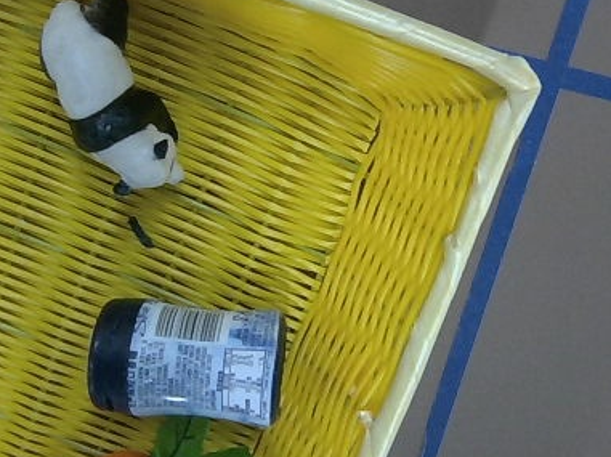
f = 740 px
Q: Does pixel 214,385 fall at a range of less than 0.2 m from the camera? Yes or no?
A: no
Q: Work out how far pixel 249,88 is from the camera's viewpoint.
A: approximately 0.316 m
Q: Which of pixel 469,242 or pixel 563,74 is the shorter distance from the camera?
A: pixel 469,242
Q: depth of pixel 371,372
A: approximately 0.298 m
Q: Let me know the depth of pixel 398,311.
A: approximately 0.290 m
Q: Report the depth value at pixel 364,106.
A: approximately 0.314 m
